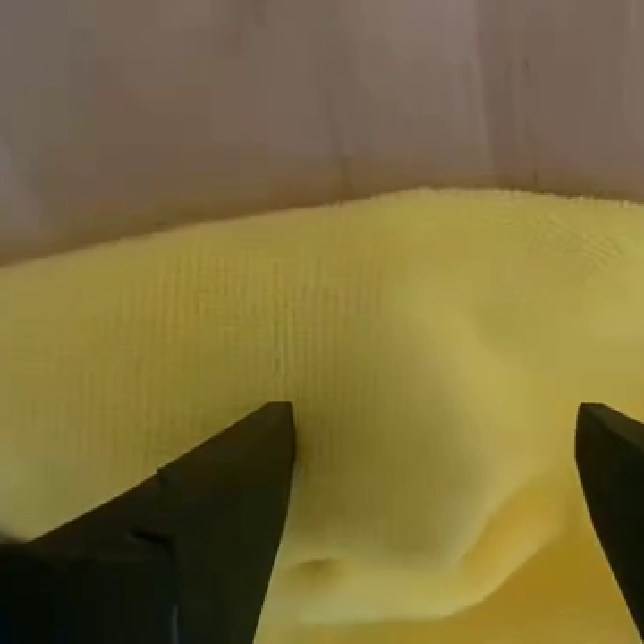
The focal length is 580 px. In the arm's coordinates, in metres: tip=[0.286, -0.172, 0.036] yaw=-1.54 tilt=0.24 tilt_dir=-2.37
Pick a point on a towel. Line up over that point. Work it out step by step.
Towel: at (401, 394)
Going straight down, the gripper lands at: (433, 397)
Error right in the picture: about -0.007 m
Error up in the picture: about 0.001 m
Picture right, in the arm's axes = (cos(yaw), sin(yaw)) = (cos(-1.54), sin(-1.54)) = (0.031, -1.000)
Picture up, in the arm's axes = (-sin(yaw), cos(yaw)) = (1.000, 0.031)
Move = error right * picture right + error up * picture up = -0.007 * (0.031, -1.000) + 0.001 * (1.000, 0.031) = (0.001, 0.007) m
Goal = tip + move = (0.286, -0.172) + (0.001, 0.007) = (0.287, -0.165) m
Length of the move = sqrt(0.001^2 + 0.007^2) = 0.007 m
Lined up already (within 0.02 m)? 0.007 < 0.02, so yes
